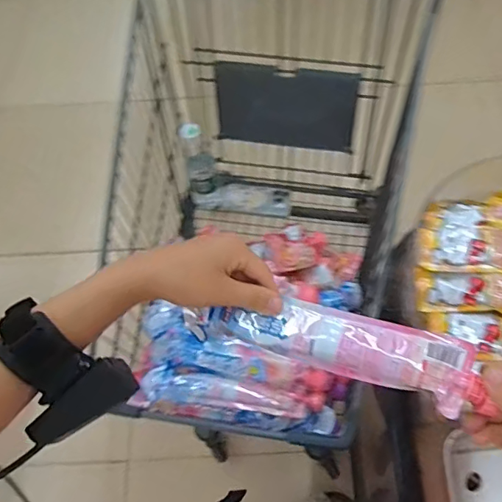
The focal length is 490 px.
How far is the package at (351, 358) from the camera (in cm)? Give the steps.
Endpoints: (212, 309), (496, 416)
True size ≈ 23.8 cm
Size in the image = √((496 - 212)² + (416 - 309)²) = 303 px
Distance from the camera = focal length · true size / size in the image = 490 · 23.8 / 303 = 38.5 cm
